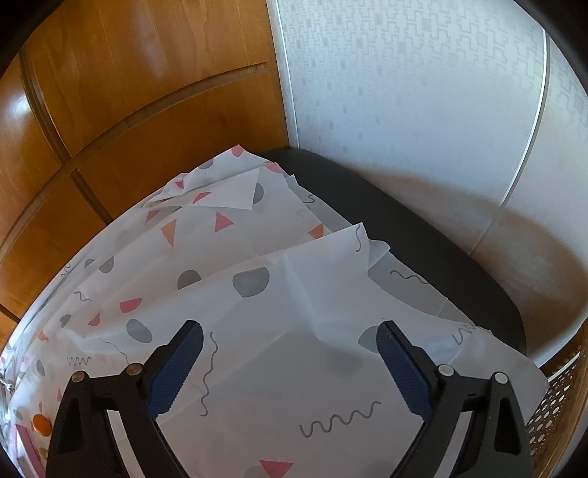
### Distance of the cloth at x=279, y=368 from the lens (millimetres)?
The camera is 177 mm from the cloth at x=279, y=368.

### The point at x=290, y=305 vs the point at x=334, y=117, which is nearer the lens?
I'd say the point at x=290, y=305.

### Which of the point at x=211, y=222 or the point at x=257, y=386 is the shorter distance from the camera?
The point at x=257, y=386 is nearer.

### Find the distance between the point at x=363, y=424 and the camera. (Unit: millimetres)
Roughly 140 mm from the viewpoint.

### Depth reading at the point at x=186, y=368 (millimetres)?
Estimated at 88 mm.

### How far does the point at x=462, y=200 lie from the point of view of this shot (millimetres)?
I'd say 212 mm.

